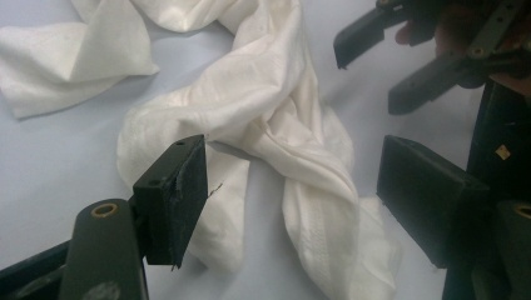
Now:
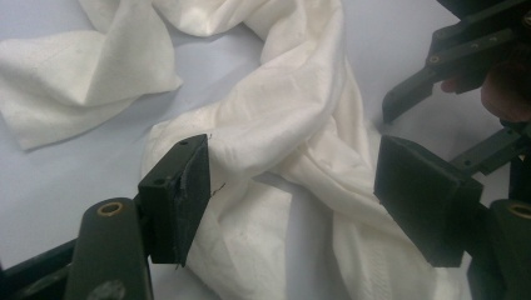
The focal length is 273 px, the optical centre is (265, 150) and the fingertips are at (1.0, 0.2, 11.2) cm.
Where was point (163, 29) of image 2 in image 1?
[139, 20]
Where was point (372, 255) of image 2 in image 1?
[312, 210]
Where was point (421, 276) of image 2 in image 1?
[347, 223]
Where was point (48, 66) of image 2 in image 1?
[39, 48]
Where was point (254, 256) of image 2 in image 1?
[219, 211]
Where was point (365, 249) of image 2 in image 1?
[306, 205]
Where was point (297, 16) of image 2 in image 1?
[259, 14]
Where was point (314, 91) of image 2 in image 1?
[272, 75]
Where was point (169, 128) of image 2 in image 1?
[144, 104]
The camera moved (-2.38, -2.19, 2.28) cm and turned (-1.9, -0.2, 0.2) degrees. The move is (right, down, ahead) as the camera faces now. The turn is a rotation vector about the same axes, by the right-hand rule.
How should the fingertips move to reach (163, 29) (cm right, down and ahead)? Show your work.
In image 1: (139, 20)
Lens distortion: small
With the camera's turn undone = (139, 20) rotated by (1.9, 0.2, -0.2) degrees = (138, 9)
Shift in x = 138 − 163 = -25 px
Pixels from centre = 138 − 265 = -127 px
Depth = (focal length × move right − pixels from centre × move ahead) ÷ shift = (273 × (-2.38) − (-127) × 2.28) ÷ (-25) = (-649.74 − (-289.56)) ÷ (-25) = -360.18 ÷ (-25) = 14.4 cm
Right of the camera = (x − centre x) × depth ÷ focal length = (163 − 265) × 14.4 ÷ 273 = -5.4 cm
Down from the camera = (y − centre y) × depth ÷ focal length = (29 − 150) × 14.4 ÷ 273 = -6.4 cm
Offset = (right, down, depth) − fingertips = (-5.4, -6.4, 14.4) − (1.0, 0.2, 11.2) = (-6.4, -6.6, 3.2) cm
Would the fingertips close on that exact spot? no
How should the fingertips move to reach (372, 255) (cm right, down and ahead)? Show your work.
In image 1: (312, 210)
Lens distortion: small
With the camera's turn undone = (312, 210) rotated by (1.9, 0.2, -0.2) degrees = (313, 200)
Shift in x = 313 − 372 = -59 px
Pixels from centre = 313 − 265 = 48 px
Depth = (focal length × move right − pixels from centre × move ahead) ÷ shift = (273 × (-2.38) − 48 × 2.28) ÷ (-59) = (-649.74 − 109.44) ÷ (-59) = -759.18 ÷ (-59) = 12.9 cm
Right of the camera = (x − centre x) × depth ÷ focal length = (372 − 265) × 12.9 ÷ 273 = 5.1 cm
Down from the camera = (y − centre y) × depth ÷ focal length = (255 − 150) × 12.9 ÷ 273 = 5.0 cm
Offset = (right, down, depth) − fingertips = (5.1, 5.0, 12.9) − (1.0, 0.2, 11.2) = (4.1, 4.8, 1.7) cm
Would the fingertips close on that exact spot? no
